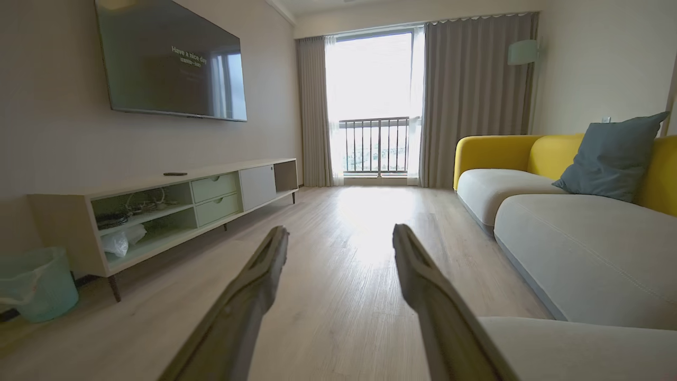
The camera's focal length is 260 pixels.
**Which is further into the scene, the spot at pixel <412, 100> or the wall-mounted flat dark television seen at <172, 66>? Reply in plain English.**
In terms of distance to the camera, between the spot at pixel <412, 100> and the wall-mounted flat dark television seen at <172, 66> the larger belongs to the spot at pixel <412, 100>.

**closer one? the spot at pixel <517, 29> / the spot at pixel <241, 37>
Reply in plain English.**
Checking the spot at pixel <517, 29> against the spot at pixel <241, 37>, the one with less depth is the spot at pixel <241, 37>.

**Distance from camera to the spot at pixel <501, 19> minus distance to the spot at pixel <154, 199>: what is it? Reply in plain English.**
The depth of the spot at pixel <501, 19> exceeds that of the spot at pixel <154, 199> by 5.1 feet.

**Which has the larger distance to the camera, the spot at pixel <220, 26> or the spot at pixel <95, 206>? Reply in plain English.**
In terms of distance to the camera, between the spot at pixel <220, 26> and the spot at pixel <95, 206> the larger belongs to the spot at pixel <220, 26>.

